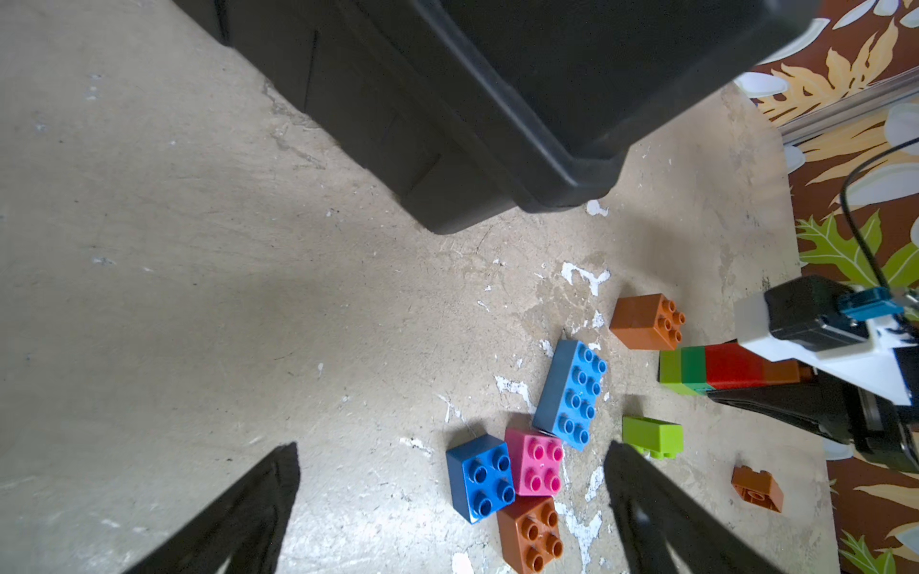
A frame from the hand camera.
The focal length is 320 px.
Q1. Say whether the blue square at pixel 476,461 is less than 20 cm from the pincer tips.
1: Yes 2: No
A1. 1

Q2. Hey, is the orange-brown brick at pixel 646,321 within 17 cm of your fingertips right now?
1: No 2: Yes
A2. 1

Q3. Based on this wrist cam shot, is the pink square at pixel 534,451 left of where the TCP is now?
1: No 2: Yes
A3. 1

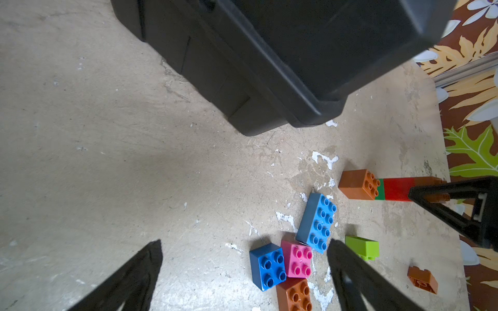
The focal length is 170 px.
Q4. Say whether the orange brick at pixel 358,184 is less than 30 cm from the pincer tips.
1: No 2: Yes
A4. 2

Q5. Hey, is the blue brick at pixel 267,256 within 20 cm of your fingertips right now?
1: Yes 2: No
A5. 1

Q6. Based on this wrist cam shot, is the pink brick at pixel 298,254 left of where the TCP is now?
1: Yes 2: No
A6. 2

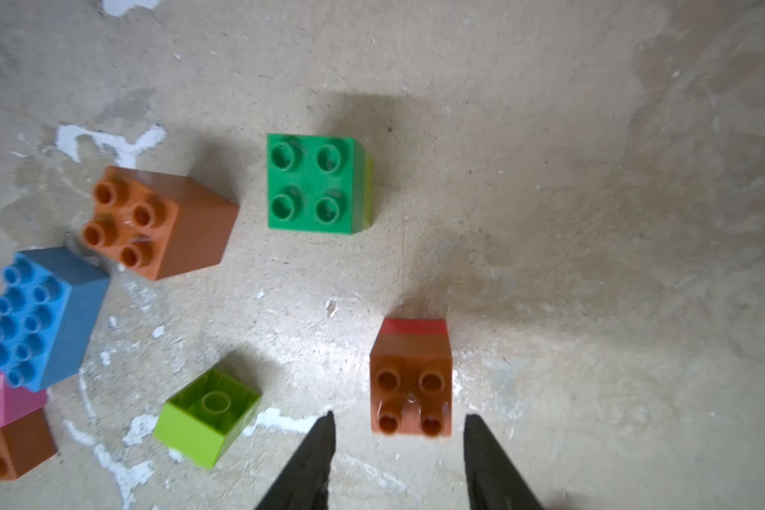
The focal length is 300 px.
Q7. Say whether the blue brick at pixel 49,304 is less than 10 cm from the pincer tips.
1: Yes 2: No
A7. 2

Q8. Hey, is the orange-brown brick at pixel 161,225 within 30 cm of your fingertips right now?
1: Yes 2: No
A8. 1

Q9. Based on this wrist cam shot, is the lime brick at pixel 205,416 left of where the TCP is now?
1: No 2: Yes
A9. 2

